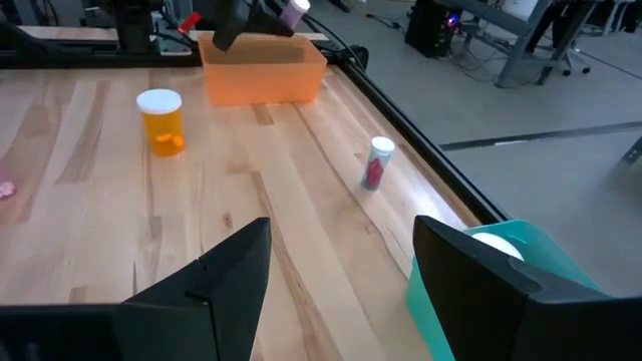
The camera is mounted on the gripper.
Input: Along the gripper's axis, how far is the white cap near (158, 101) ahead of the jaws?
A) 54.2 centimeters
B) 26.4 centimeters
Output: B
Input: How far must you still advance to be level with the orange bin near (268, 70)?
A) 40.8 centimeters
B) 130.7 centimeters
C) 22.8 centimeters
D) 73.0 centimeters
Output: A
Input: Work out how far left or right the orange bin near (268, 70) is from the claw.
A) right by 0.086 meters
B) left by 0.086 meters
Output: B
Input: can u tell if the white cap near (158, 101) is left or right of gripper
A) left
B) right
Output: A
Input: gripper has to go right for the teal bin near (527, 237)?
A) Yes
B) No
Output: A
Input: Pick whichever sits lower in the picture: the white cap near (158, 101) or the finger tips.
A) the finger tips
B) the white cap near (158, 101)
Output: A
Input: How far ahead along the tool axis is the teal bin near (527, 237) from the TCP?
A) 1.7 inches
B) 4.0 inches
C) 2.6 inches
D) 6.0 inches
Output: D
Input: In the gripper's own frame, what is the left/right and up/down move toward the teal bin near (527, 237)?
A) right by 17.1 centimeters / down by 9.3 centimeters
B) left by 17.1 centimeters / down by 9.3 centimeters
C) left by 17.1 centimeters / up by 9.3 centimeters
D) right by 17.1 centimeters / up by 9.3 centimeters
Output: A
